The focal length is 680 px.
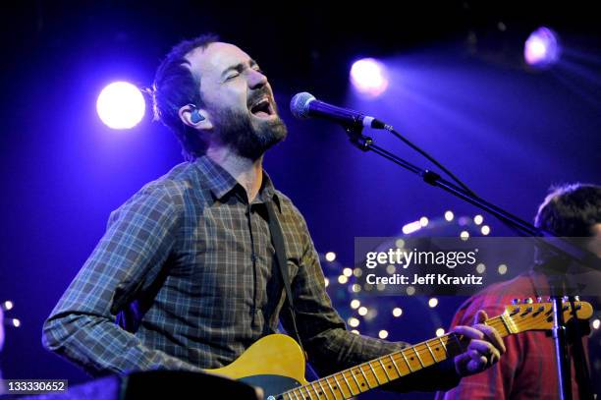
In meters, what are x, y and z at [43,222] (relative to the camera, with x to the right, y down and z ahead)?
(-1.74, 0.15, 4.60)

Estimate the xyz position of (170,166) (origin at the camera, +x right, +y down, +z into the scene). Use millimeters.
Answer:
(-937, -241, 4879)

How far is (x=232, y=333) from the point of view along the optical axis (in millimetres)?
2561

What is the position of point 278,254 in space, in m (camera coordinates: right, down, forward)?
(-0.09, 0.23, 2.83)

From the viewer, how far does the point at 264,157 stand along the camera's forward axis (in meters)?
5.14

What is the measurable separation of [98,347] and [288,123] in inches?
126

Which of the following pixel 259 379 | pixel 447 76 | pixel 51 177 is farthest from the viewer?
pixel 447 76

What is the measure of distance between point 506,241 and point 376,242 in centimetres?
107

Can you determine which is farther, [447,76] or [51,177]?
[447,76]

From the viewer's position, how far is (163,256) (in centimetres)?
249

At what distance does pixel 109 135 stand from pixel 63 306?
8.82 ft

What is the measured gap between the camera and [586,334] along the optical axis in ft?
8.92

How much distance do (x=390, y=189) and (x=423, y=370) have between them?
9.23ft

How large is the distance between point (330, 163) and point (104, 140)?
172cm

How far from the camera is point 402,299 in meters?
5.17

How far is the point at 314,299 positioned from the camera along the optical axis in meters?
3.01

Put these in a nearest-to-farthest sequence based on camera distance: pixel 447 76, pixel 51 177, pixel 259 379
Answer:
pixel 259 379 < pixel 51 177 < pixel 447 76

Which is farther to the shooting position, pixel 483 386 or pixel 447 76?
pixel 447 76

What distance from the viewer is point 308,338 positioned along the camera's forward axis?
9.90ft

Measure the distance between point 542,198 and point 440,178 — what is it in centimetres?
336

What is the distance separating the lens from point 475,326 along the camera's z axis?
8.61 ft

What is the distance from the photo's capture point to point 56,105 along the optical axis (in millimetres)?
4688

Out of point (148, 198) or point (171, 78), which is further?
point (171, 78)
